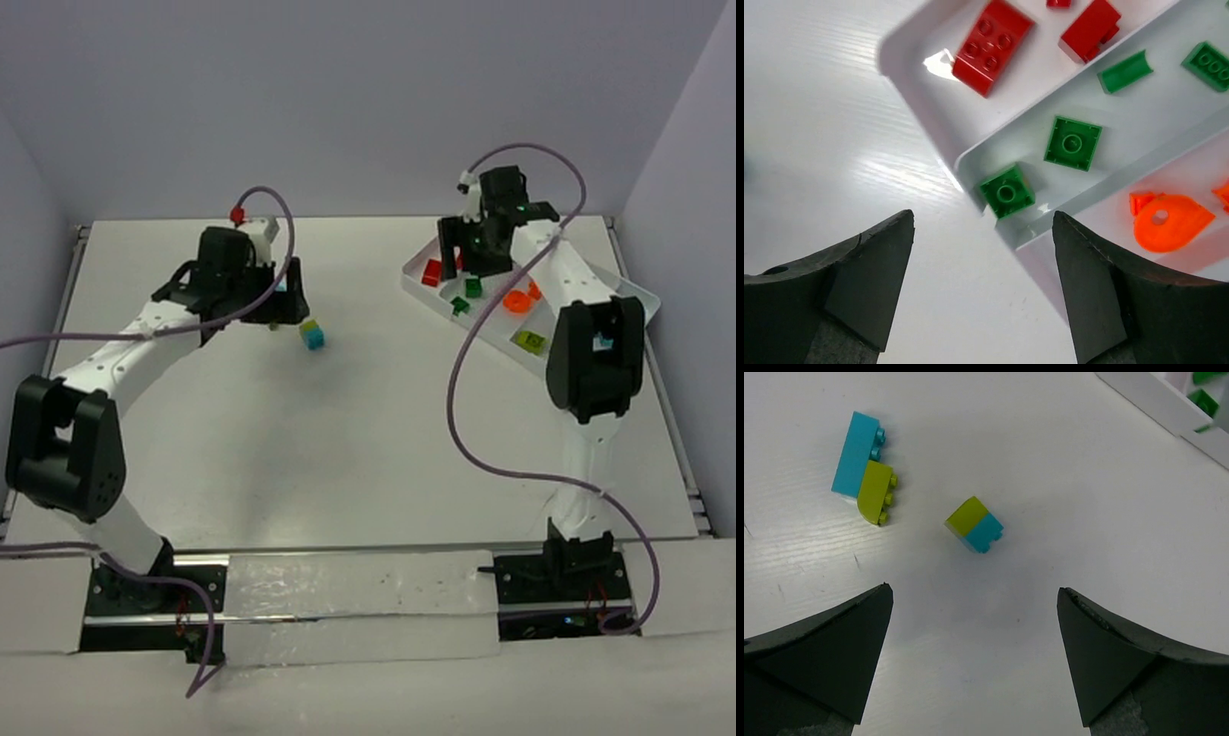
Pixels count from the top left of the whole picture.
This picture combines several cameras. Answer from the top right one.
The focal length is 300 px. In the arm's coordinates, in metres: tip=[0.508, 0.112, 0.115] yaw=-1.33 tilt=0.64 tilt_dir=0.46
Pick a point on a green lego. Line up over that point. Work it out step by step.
Green lego: at (1007, 190)
Spot straight below the gripper: (1002, 181)
Error right in the image: about 0.003 m
Error up in the image: about -0.008 m
Image right, in the arm's axes = (cos(yaw), sin(yaw)) = (cos(-1.33), sin(-1.33)) = (0.238, -0.971)
Image up, in the arm's axes = (-sin(yaw), cos(yaw)) = (0.971, 0.238)
Move = error right * image right + error up * image up = 0.003 * (0.238, -0.971) + (-0.008) * (0.971, 0.238) = (-0.007, -0.005) m
Target = tip + move = (0.508, 0.112) + (-0.007, -0.005) = (0.501, 0.107) m
Distance to move = sqrt((-0.007)^2 + (-0.005)^2) = 0.009 m
Lined up before the move (within 0.02 m)? 0.009 < 0.02, so yes
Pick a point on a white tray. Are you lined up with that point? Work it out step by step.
White tray: at (920, 106)
Spot straight below the gripper: (1002, 181)
Error right in the image: about -0.062 m
Error up in the image: about 0.054 m
Image right, in the arm's axes = (cos(yaw), sin(yaw)) = (cos(-1.33), sin(-1.33)) = (0.238, -0.971)
Image up, in the arm's axes = (-sin(yaw), cos(yaw)) = (0.971, 0.238)
Move = error right * image right + error up * image up = -0.062 * (0.238, -0.971) + 0.054 * (0.971, 0.238) = (0.038, 0.073) m
Target = tip + move = (0.508, 0.112) + (0.038, 0.073) = (0.546, 0.185) m
Distance to move = sqrt(0.038^2 + 0.073^2) = 0.082 m
Lined up (within 0.02 m)? 0.082 >= 0.02, so no
